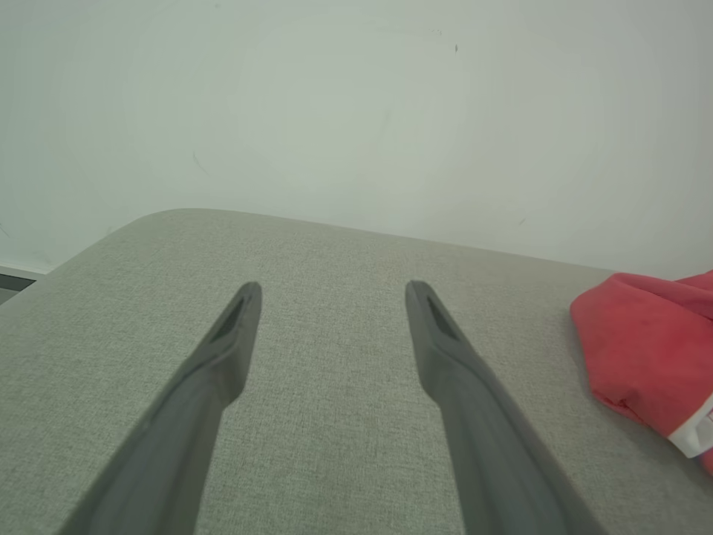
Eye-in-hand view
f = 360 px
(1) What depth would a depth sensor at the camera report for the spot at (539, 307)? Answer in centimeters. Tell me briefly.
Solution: Looking through the camera, the spot at (539, 307) is about 36.7 centimetres away.
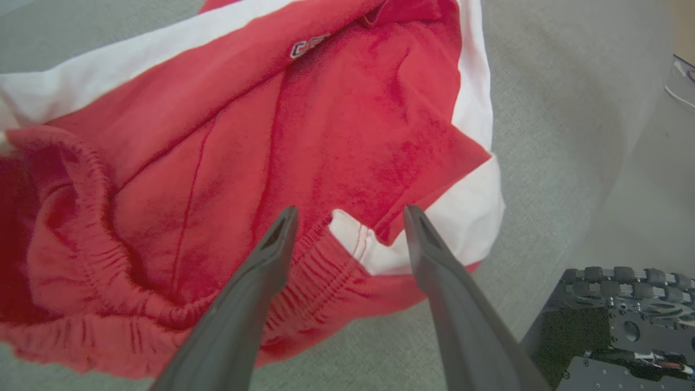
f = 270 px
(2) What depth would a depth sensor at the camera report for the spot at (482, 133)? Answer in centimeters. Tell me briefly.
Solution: Looking through the camera, the spot at (482, 133) is about 16.1 centimetres away.
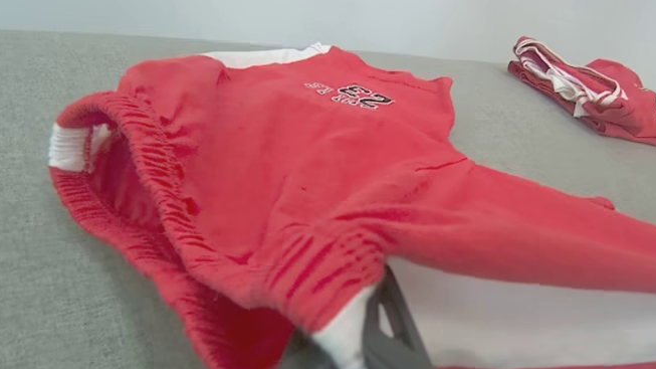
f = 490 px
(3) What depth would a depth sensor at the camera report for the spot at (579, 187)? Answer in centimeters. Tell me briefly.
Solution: Looking through the camera, the spot at (579, 187) is about 37.3 centimetres away.
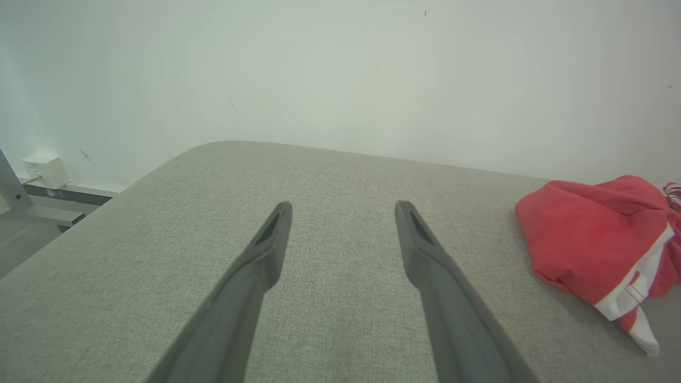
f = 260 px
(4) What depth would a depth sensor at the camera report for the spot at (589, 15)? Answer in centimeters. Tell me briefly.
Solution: Looking through the camera, the spot at (589, 15) is about 46.8 centimetres away.
